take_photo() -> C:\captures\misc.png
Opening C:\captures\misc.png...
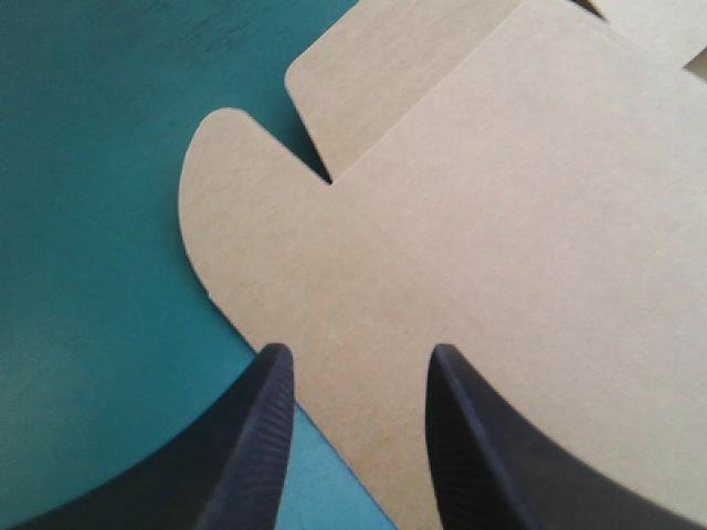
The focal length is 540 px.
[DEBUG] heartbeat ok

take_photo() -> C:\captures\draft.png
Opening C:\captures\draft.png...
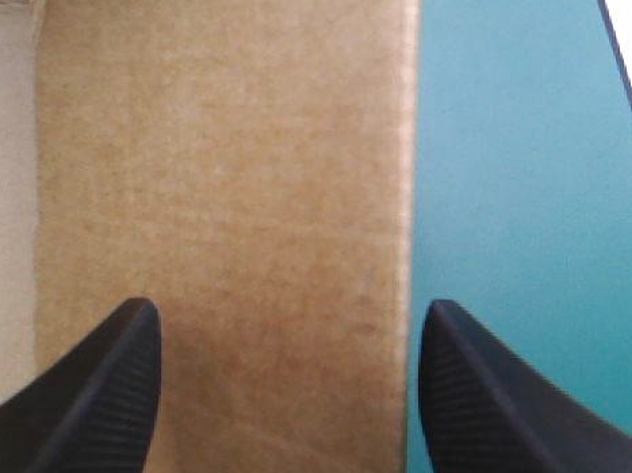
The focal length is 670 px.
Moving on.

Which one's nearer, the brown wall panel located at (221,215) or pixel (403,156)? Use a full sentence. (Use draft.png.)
Looking at the brown wall panel located at (221,215) and pixel (403,156), the camera sits closer to pixel (403,156).
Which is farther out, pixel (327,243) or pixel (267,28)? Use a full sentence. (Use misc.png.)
Between pixel (327,243) and pixel (267,28), the one lying at greater depth is pixel (267,28).
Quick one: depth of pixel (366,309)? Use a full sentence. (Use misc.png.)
The camera sees pixel (366,309) at a depth of 12.8 inches.
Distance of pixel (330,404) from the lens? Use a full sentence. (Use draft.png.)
Measured from the camera, pixel (330,404) is 4.3 inches away.
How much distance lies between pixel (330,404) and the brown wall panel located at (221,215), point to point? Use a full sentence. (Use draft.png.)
The distance of pixel (330,404) from the brown wall panel located at (221,215) is about 1.5 inches.
